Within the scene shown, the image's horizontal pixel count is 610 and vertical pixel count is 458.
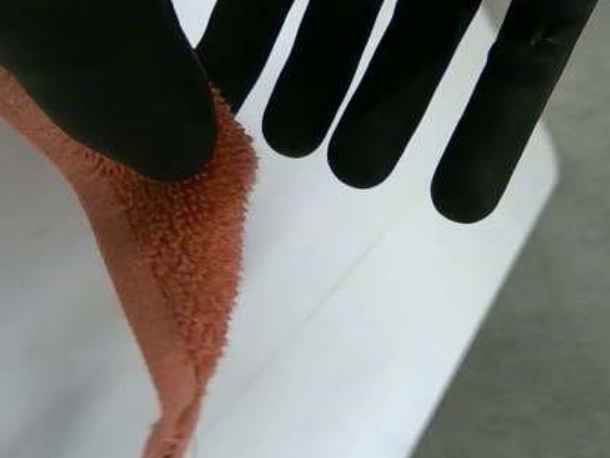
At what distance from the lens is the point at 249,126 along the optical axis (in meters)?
0.379

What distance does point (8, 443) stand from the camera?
248 millimetres

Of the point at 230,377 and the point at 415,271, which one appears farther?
the point at 415,271

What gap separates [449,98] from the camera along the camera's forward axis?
569 millimetres

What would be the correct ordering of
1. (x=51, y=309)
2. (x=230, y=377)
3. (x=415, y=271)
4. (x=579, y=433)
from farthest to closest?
(x=579, y=433) → (x=415, y=271) → (x=230, y=377) → (x=51, y=309)

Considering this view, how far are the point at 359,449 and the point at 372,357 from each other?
0.060 metres

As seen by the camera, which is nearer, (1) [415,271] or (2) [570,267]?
(1) [415,271]

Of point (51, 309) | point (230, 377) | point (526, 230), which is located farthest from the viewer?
point (526, 230)

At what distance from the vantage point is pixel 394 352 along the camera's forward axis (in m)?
0.425

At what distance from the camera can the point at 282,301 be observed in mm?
365

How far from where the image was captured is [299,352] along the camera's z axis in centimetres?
36.6

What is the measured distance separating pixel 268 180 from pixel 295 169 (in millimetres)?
27

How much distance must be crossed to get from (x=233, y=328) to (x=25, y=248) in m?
0.122

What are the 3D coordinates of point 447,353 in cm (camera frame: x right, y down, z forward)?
(11.2, 9.8, 46.8)

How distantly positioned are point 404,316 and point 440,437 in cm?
80.3

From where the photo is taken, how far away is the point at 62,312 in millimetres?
274

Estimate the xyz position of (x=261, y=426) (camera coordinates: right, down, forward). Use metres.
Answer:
(-0.025, 0.112, 0.336)

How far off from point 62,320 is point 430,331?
0.930 ft

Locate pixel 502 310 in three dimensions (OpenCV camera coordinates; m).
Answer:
(0.303, 0.124, 0.911)

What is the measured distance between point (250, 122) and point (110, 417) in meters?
0.198

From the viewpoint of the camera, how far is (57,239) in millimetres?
279

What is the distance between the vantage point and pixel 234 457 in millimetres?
320

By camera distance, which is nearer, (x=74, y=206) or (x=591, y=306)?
(x=74, y=206)
